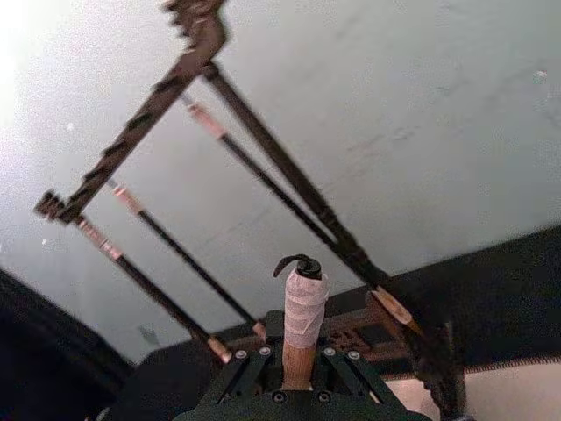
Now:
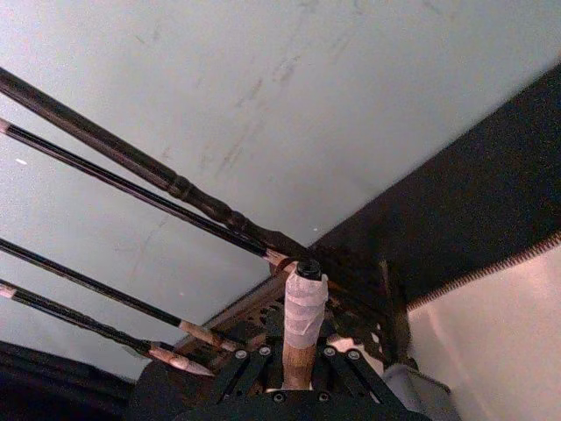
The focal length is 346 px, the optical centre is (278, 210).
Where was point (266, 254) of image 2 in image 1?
[376, 289]
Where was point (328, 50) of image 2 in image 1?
[448, 128]
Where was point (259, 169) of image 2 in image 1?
[344, 207]
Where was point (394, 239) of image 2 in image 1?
[457, 304]
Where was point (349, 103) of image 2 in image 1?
[448, 176]
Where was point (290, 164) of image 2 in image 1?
[374, 211]
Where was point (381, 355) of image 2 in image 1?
[442, 404]
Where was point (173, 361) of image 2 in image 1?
[224, 356]
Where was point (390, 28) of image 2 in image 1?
[509, 126]
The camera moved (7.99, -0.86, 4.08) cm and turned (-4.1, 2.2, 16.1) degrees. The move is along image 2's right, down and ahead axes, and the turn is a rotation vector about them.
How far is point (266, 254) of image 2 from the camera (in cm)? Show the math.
Same point in image 1: (376, 289)
Lens distortion: small
With the camera's turn undone = (376, 289) rotated by (4.1, -2.2, -16.1) degrees = (375, 235)
Parallax in x = 375 - 266 = 109 px
Pixels from centre = 375 - 278 = 97 px
Depth = (focal length * move right - pixels from centre * move ahead) / parallax = (346 * 7.99 - 97 * 4.08) / 109 = (2764.54 - 395.76) / 109 = 2368.78 / 109 = 21.7 cm
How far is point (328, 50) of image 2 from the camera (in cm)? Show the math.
Same point in image 1: (448, 128)
Lens distortion: small
With the camera's turn undone = (448, 128) rotated by (4.1, -2.2, -16.1) degrees = (403, 60)
Parallax in x = 403 - 328 = 75 px
Pixels from centre = 403 - 278 = 125 px
Depth = (focal length * move right - pixels from centre * move ahead) / parallax = (346 * 7.99 - 125 * 4.08) / 75 = (2764.54 - 510) / 75 = 2254.54 / 75 = 30.1 cm
